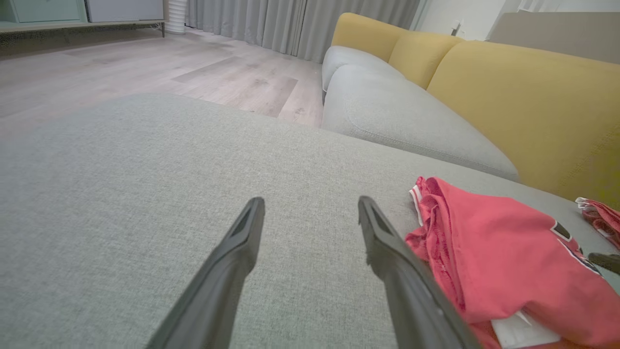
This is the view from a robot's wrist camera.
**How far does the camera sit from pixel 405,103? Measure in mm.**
799 millimeters, roughly.

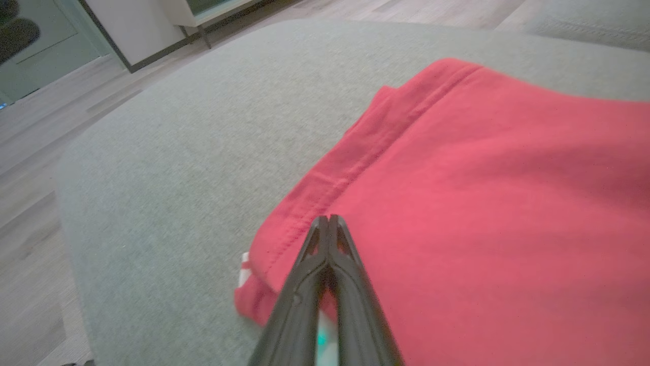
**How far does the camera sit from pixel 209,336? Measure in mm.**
127 millimeters, roughly.

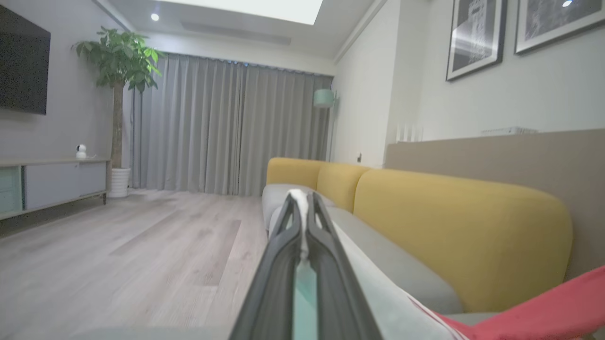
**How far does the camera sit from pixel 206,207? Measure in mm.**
2772 millimeters, roughly.

